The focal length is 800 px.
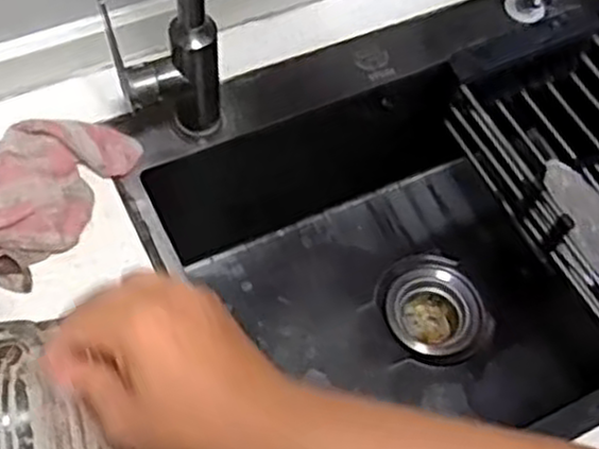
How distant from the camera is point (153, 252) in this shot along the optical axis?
683mm

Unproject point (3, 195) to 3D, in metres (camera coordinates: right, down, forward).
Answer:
(-0.247, -0.024, 0.655)

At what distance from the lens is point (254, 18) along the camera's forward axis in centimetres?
83.5

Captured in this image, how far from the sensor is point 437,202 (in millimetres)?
1103

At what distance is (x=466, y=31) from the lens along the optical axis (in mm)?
878

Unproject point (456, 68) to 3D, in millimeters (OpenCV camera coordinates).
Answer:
(160, -160, 818)

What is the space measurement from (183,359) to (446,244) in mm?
793

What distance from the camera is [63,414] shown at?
0.38 metres

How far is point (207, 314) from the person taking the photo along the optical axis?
35.3 centimetres

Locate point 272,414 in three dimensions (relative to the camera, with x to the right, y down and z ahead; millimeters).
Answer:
(-12, 82, 342)

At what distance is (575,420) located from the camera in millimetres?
639

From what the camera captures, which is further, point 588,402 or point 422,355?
point 422,355

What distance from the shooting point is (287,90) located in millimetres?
794

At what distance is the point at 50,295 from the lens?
0.66m

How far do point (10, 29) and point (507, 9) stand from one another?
515 mm

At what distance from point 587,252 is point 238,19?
428 mm

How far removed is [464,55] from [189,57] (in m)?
0.30

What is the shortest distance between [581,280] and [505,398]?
0.17m

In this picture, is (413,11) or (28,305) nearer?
(28,305)

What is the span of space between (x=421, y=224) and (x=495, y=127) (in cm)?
30.9
